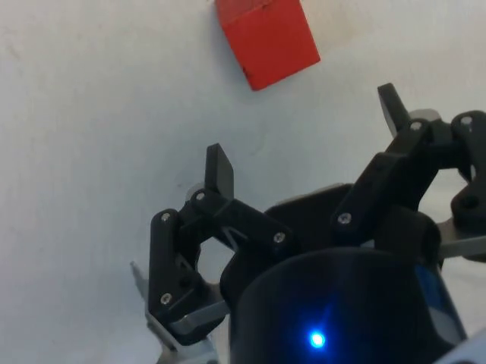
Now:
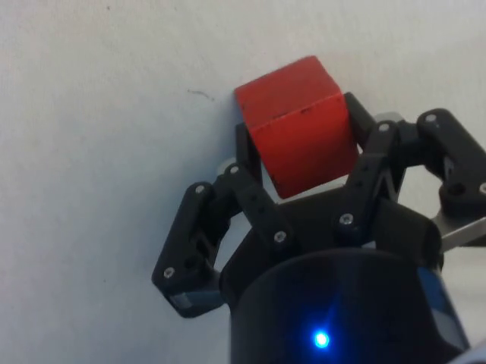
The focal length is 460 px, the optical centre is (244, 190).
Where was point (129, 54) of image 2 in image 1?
out of view
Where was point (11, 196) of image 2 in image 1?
[41, 71]
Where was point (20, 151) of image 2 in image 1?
[49, 32]
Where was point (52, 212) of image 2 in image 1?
[73, 90]
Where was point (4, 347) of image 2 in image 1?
[33, 207]
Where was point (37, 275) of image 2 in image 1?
[61, 146]
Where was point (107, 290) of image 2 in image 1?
[117, 167]
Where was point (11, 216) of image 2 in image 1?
[41, 89]
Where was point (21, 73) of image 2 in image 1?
out of view
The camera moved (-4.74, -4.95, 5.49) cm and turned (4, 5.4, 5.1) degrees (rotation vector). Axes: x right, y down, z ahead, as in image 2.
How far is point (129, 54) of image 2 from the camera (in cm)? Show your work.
In image 1: out of view, so can't triangulate
Estimated depth ≈ 23.4 cm
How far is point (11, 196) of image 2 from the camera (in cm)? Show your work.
In image 1: (41, 71)
Lens distortion: small
Corrected for the turn = (41, 71) rotated by (-4, -5.4, -5.1) degrees = (-19, 121)
Disparity in y = 121 - 196 = -75 px
Pixels from centre = 121 - 190 = -69 px
Depth = (focal length * move down - pixels from centre * move ahead) / disparity = (460 * (-4.95) - (-69) * 5.49) / (-75) = (-2277 - (-378.81)) / (-75) = -1898.19 / (-75) = 25.3 cm
